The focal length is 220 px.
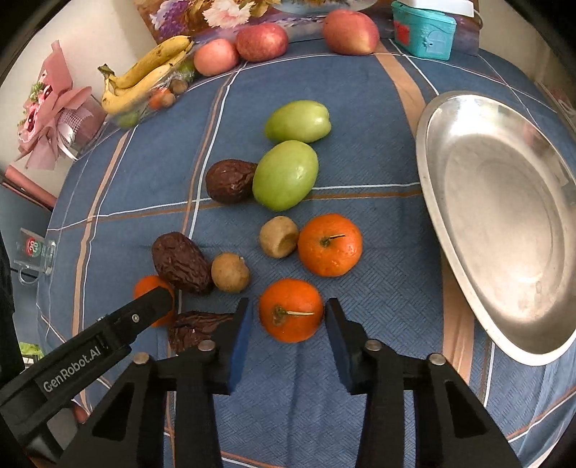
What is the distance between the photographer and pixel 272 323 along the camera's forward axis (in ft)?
0.36

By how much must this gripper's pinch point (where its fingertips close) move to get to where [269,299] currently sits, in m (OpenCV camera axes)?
(-0.011, -0.009, -0.016)

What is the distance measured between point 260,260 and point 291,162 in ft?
0.22

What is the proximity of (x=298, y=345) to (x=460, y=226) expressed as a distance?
13.6 cm

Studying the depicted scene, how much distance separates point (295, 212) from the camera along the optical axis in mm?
153

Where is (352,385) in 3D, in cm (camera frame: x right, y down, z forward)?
(2.3, 4.8, 6.3)

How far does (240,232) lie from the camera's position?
16.0 centimetres

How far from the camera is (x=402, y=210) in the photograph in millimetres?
133

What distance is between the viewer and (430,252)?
12.1 centimetres

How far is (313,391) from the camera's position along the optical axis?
0.377 feet

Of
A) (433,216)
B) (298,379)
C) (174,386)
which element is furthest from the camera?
(298,379)

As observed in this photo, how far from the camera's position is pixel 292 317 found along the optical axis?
106 millimetres

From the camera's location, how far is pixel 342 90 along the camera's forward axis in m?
0.17

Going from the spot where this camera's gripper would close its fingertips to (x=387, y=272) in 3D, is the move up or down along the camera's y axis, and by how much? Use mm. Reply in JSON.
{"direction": "up", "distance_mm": 21}

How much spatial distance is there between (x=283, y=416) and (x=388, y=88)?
28.8cm

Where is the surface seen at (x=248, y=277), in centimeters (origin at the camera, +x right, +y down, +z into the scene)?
(-2.4, 1.9, 13.8)

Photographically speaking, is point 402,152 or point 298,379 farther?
point 402,152

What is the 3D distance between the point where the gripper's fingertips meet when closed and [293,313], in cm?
2.4

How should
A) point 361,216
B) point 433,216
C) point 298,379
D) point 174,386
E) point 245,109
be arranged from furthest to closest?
point 245,109
point 361,216
point 298,379
point 433,216
point 174,386

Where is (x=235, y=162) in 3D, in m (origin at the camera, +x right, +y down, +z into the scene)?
(-0.038, -0.062, 0.151)

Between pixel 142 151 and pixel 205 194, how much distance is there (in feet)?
0.56

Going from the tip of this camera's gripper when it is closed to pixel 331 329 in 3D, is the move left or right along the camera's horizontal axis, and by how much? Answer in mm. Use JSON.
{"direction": "right", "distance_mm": 20}

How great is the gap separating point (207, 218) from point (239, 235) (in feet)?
0.12

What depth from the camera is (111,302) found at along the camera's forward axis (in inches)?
7.06

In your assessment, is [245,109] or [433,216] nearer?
[433,216]

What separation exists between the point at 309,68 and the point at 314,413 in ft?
1.08

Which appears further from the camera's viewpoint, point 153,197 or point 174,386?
point 153,197
